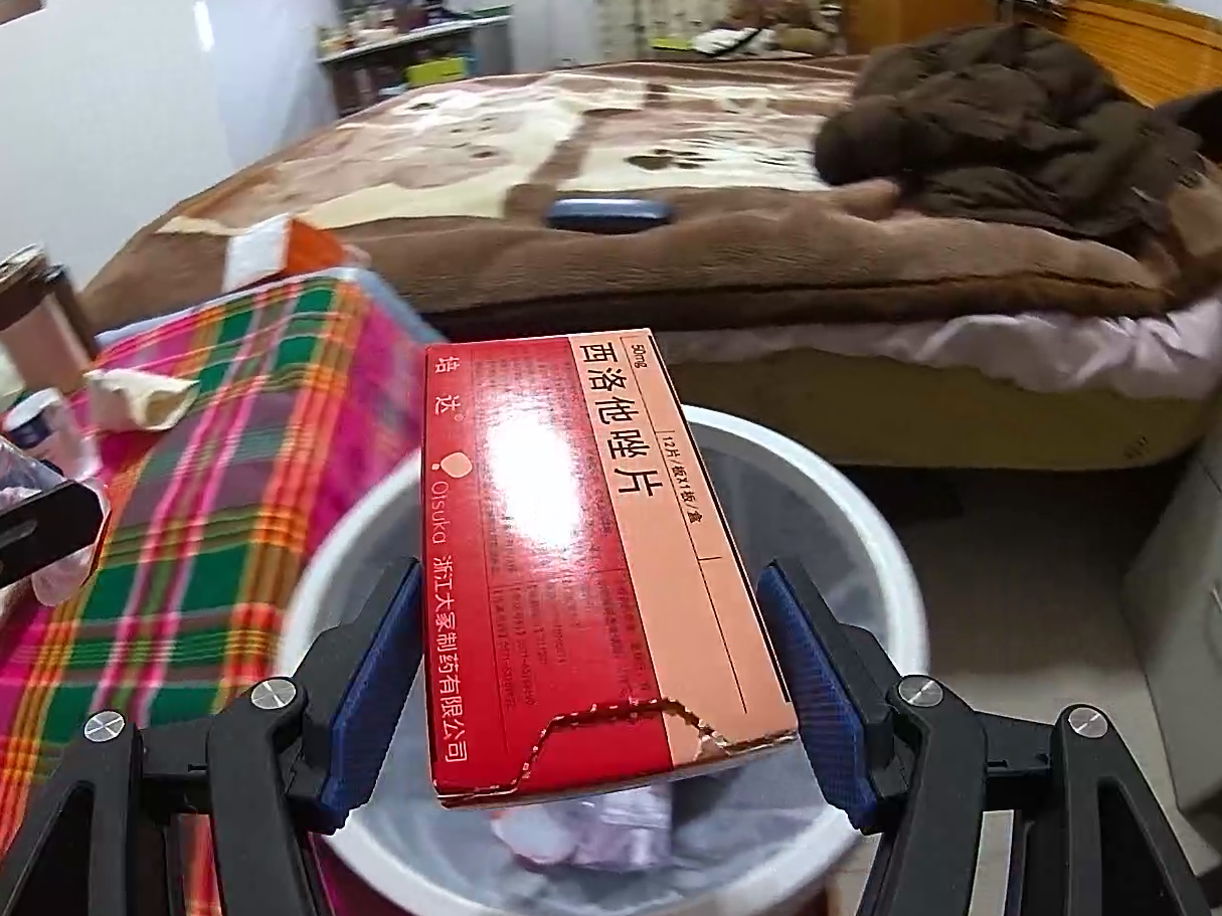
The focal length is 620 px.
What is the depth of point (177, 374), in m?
0.401
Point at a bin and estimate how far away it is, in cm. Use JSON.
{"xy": [885, 554], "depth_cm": 20.7}
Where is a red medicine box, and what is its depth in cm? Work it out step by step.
Position in the image: (573, 514)
Edge pixels: (424, 579), (737, 554)
Span in the image = √((737 - 424)² + (579 - 554)²) = 314 px
True span ≈ 5.6 cm
Distance = focal length · true span / span in the image = 620 · 5.6 / 314 = 11.1 cm
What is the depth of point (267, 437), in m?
0.317
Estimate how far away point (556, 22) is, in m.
2.228
